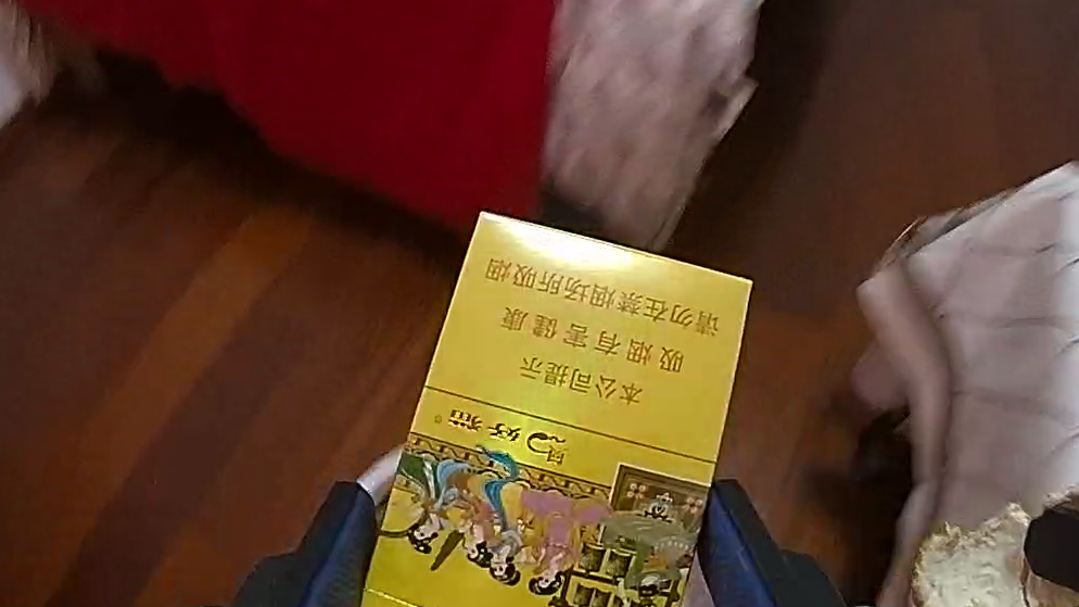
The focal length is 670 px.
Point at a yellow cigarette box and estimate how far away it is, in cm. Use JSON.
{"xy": [569, 503], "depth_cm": 10.4}
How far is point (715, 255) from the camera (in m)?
0.876
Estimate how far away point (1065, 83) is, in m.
1.129
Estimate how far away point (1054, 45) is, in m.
1.224
